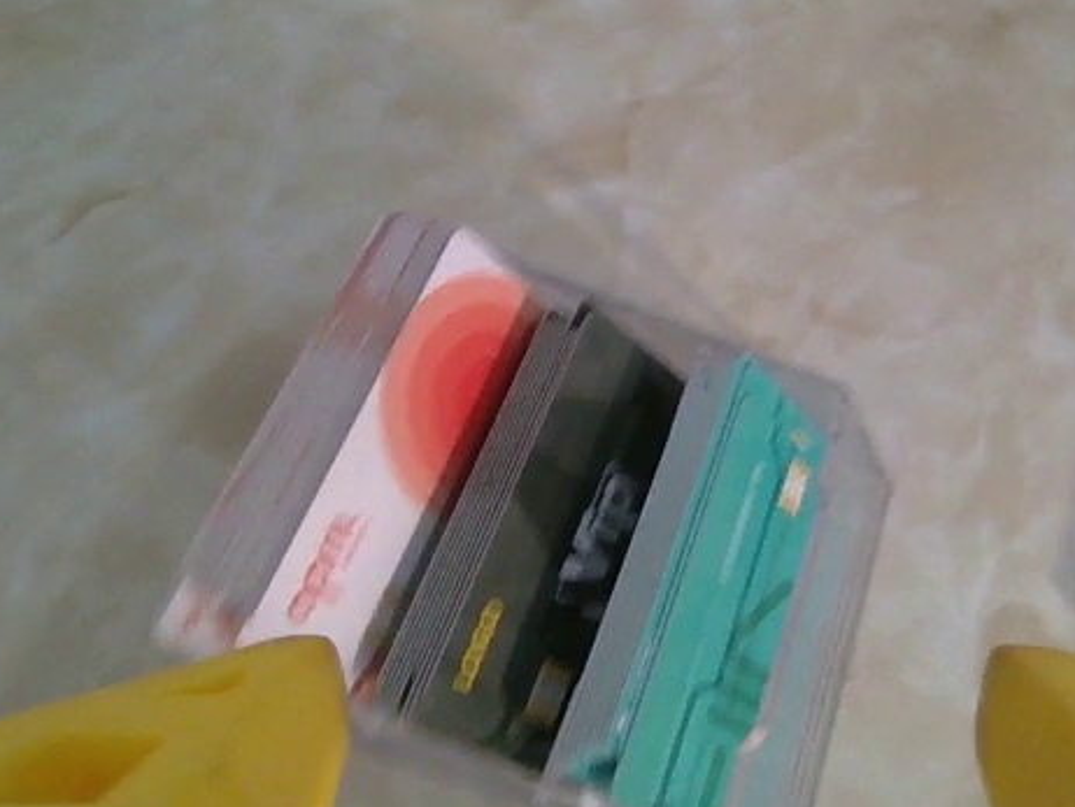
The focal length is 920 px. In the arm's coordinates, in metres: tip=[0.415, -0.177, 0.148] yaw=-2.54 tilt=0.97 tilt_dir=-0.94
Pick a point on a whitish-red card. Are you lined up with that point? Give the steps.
Whitish-red card: at (380, 466)
Where the gripper would land if lowered straight down: (679, 772)
Gap right in the picture ≈ -0.055 m
Gap up in the picture ≈ 0.050 m
Picture right, in the arm's axes = (cos(yaw), sin(yaw)) = (cos(-2.54), sin(-2.54)) = (-0.824, -0.566)
Picture up, in the arm's axes = (-sin(yaw), cos(yaw)) = (0.566, -0.824)
Move = gap right × picture right + gap up × picture up = -0.055 × (-0.824, -0.566) + 0.050 × (0.566, -0.824) = (0.074, -0.010) m
Goal = tip + move = (0.415, -0.177) + (0.074, -0.010) = (0.489, -0.187) m
Distance to move = √(0.074² + (-0.010)²) = 0.075 m
Lined up (within 0.02 m)? 0.075 ≥ 0.02, so no
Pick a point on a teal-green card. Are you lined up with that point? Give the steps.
Teal-green card: at (729, 594)
Where the gripper would land if lowered straight down: (679, 772)
Gap right in the picture ≈ 0.011 m
Gap up in the picture ≈ 0.034 m
Picture right, in the arm's axes = (cos(yaw), sin(yaw)) = (cos(-2.54), sin(-2.54)) = (-0.824, -0.566)
Picture up, in the arm's axes = (-sin(yaw), cos(yaw)) = (0.566, -0.824)
Move = gap right × picture right + gap up × picture up = 0.011 × (-0.824, -0.566) + 0.034 × (0.566, -0.824) = (0.010, -0.034) m
Goal = tip + move = (0.415, -0.177) + (0.010, -0.034) = (0.425, -0.211) m
Distance to move = √(0.010² + (-0.034)²) = 0.035 m
Lined up (within 0.02 m)? 0.035 ≥ 0.02, so no
